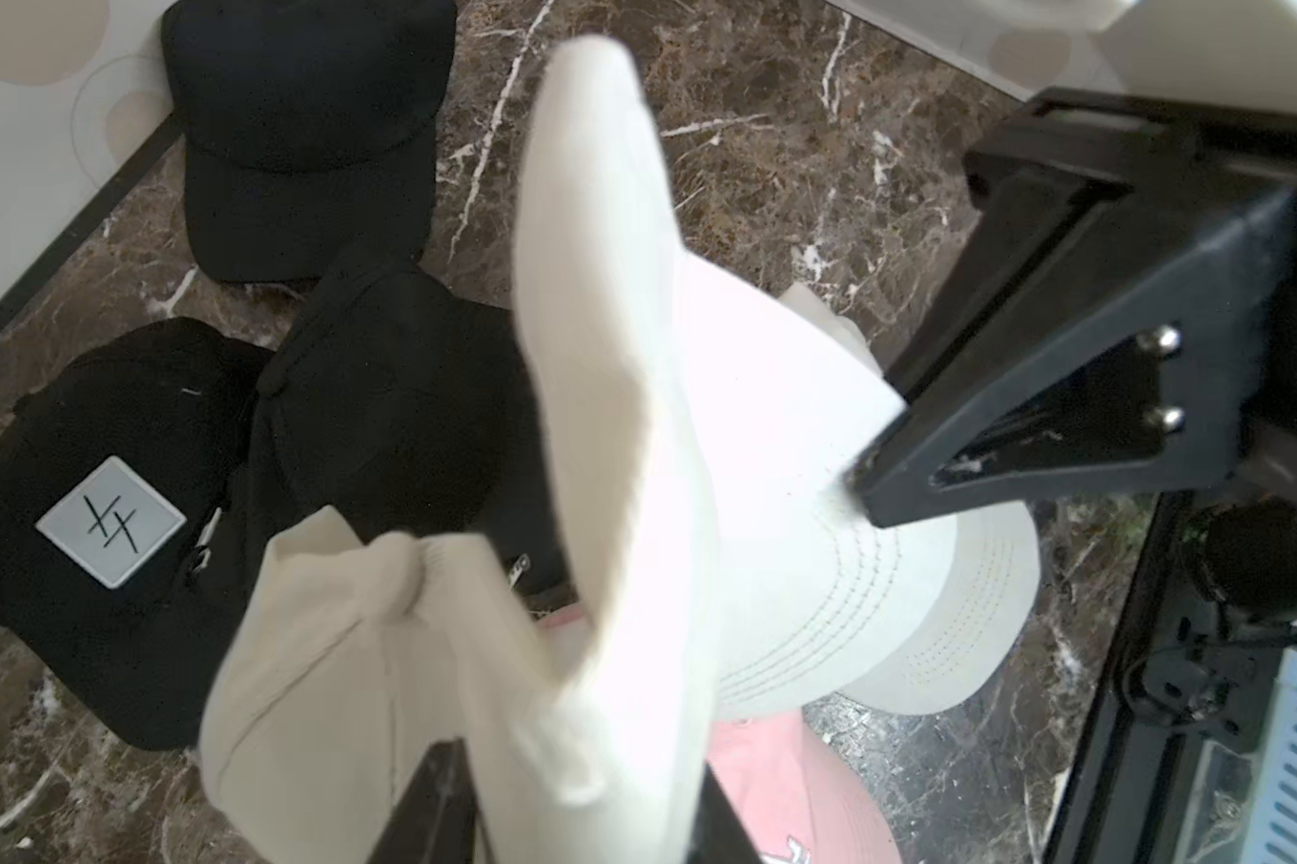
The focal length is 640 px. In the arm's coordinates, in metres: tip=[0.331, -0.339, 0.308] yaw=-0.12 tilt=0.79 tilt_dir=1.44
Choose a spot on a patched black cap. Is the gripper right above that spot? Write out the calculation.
Patched black cap: at (88, 511)
Where the gripper would land: (555, 667)
Gap right in the image ≈ -0.245 m
Gap up in the image ≈ 0.075 m
Image right, in the arm's axes = (cos(yaw), sin(yaw)) = (cos(-0.12), sin(-0.12)) = (0.993, -0.120)
Image up, in the arm's axes = (-sin(yaw), cos(yaw)) = (0.120, 0.993)
Move = gap right · image right + gap up · image up = -0.245 · (0.993, -0.120) + 0.075 · (0.120, 0.993) = (-0.234, 0.104) m
New position = tip + move = (0.331, -0.339) + (-0.234, 0.104) = (0.097, -0.235) m
Length of the move = √((-0.234)² + 0.104²) = 0.256 m
Lined up (within 0.02 m)? 0.256 ≥ 0.02, so no
